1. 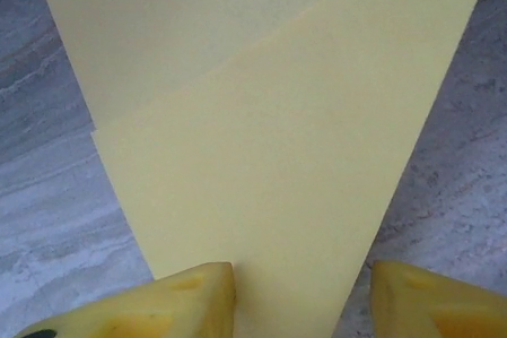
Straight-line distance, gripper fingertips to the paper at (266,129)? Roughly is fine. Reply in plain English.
Around 3cm to the paper at (266,129).
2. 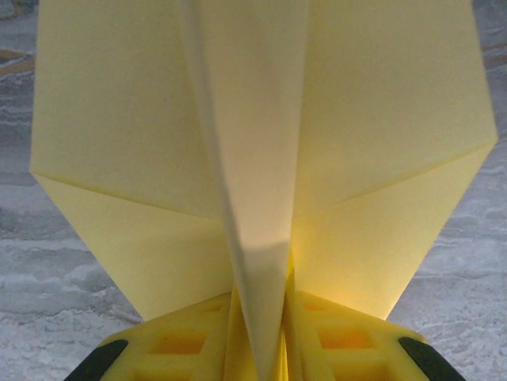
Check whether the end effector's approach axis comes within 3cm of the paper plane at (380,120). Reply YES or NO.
NO.
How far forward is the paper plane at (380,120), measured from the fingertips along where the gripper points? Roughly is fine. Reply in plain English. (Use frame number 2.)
Approximately 1cm.
